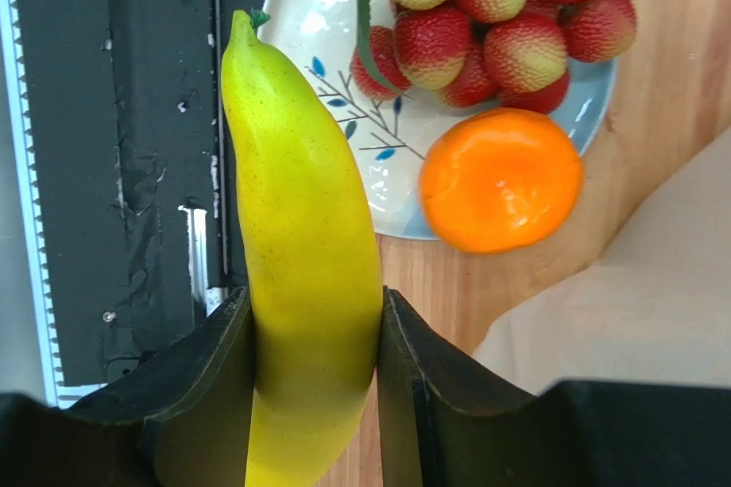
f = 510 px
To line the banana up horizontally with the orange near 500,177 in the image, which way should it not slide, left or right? left
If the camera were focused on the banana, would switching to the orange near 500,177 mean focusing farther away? yes
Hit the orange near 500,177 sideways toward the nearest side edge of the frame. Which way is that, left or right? right
